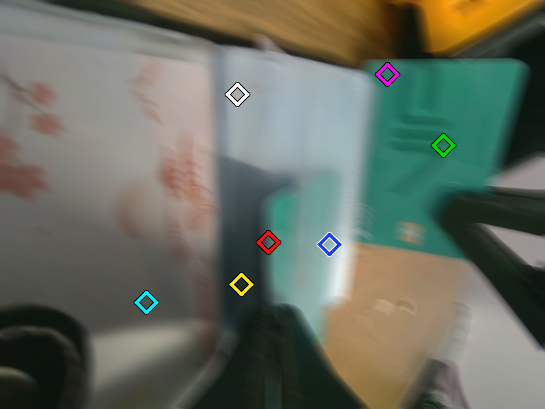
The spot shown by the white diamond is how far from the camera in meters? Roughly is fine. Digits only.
0.08

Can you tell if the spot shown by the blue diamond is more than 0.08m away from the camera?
yes

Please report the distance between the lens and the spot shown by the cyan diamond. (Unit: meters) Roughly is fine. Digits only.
0.07

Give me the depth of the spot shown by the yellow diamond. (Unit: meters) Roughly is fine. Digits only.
0.09

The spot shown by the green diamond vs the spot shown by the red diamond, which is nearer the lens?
spot shown by the red diamond

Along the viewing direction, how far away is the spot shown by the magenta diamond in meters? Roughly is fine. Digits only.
0.13

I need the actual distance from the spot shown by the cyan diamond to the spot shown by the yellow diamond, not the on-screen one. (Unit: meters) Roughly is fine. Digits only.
0.03

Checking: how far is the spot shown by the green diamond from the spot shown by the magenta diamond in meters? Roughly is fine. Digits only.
0.04

